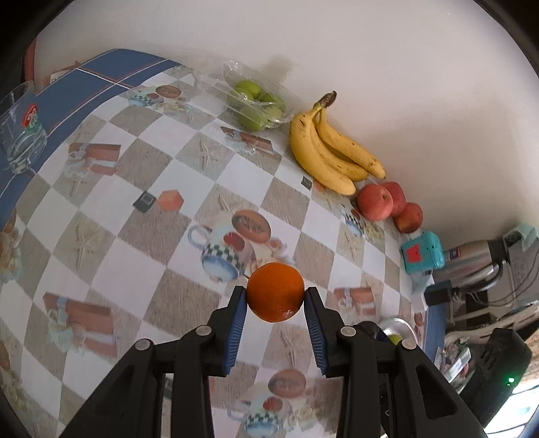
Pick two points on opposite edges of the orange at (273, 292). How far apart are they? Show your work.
True span ~ 3.2 cm
Endpoints: (246, 292), (304, 292)
Apparent span = 304 - 246 = 58 px
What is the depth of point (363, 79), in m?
0.286
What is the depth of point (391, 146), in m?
0.380
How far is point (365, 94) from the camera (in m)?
0.310
